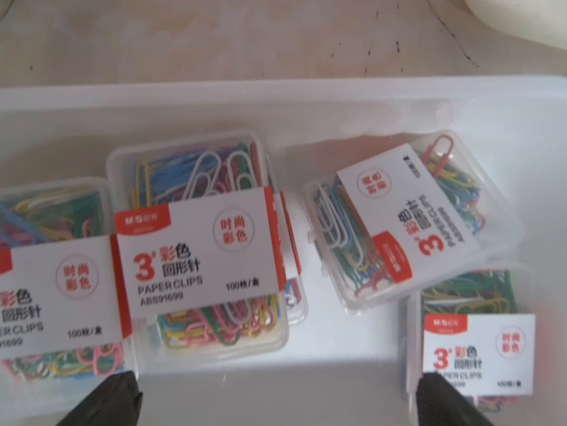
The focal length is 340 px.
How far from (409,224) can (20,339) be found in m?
0.134

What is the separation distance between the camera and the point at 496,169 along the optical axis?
15.9cm

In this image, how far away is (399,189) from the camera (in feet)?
0.438

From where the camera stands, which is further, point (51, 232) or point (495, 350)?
point (495, 350)

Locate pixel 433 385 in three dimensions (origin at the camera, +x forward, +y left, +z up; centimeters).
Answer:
(9.1, -3.8, -4.1)

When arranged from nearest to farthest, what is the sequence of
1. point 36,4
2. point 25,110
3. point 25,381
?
point 25,110, point 25,381, point 36,4

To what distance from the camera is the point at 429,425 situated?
9.1 cm

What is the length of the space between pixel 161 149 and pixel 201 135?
1.3cm

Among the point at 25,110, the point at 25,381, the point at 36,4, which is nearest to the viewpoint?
the point at 25,110

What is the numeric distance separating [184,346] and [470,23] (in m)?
0.180

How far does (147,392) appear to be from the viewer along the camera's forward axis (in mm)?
160

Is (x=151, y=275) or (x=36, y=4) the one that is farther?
(x=36, y=4)

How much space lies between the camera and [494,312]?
0.484 feet

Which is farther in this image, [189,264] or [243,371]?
[243,371]

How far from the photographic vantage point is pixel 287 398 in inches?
6.51

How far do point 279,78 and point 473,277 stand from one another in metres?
0.118

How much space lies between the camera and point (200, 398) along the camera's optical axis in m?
0.162

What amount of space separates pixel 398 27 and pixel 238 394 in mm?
178

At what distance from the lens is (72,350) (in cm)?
10.9

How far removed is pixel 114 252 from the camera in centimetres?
10.6

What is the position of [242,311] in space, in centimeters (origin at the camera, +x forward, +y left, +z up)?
(11.1, 1.3, -3.0)

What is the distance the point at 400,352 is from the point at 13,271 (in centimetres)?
16.1

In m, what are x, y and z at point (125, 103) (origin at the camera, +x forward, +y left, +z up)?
(0.090, 0.043, 0.028)
